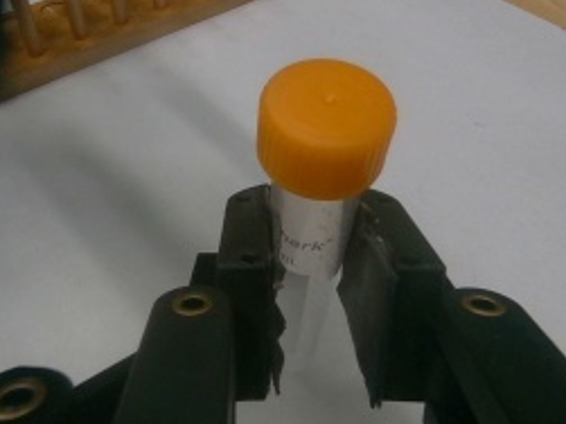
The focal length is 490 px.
Tell me the distance from the viewpoint to the orange cap. A rough figure will do.
6 centimeters

